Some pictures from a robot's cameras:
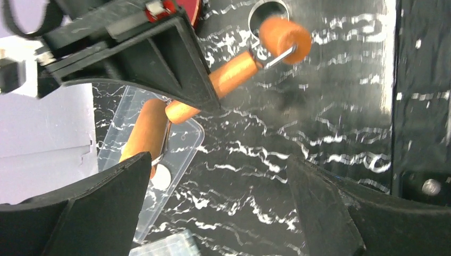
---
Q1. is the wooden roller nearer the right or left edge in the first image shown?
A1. left

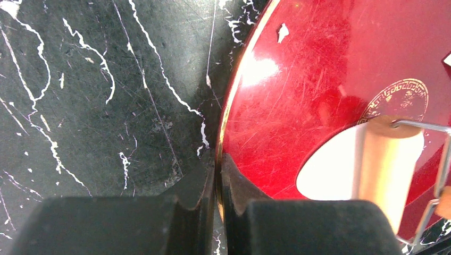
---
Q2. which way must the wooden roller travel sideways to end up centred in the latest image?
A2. left

